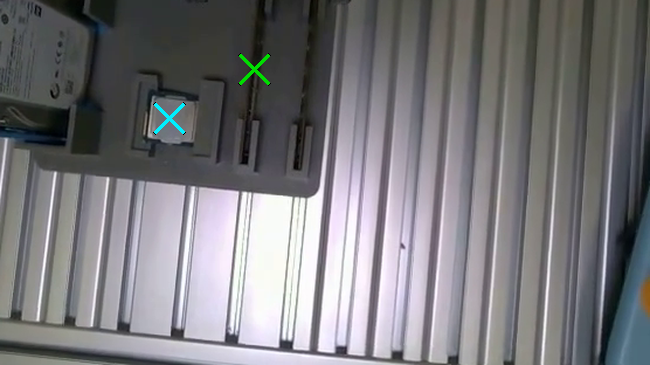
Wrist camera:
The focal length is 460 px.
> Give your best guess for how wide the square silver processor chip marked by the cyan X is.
About 0.032 metres
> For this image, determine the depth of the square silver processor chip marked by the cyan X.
About 0.321 metres
